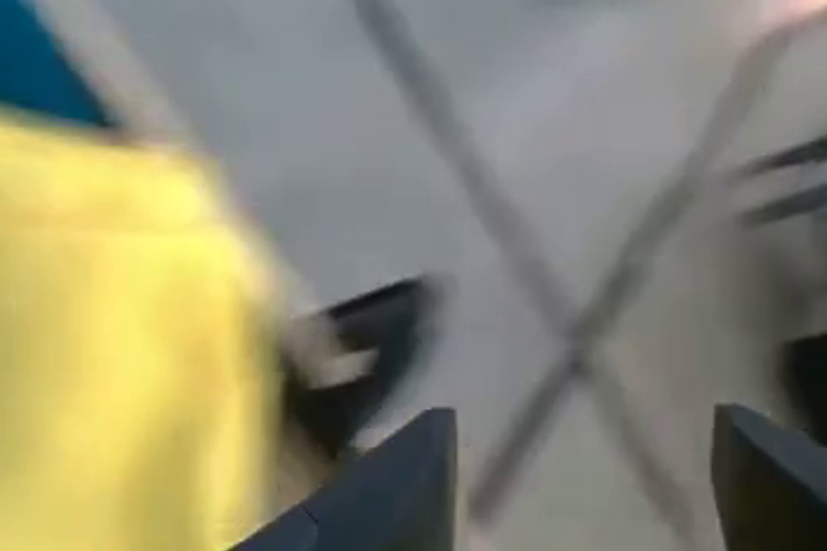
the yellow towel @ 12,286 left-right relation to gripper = left
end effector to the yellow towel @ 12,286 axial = 6.3 cm
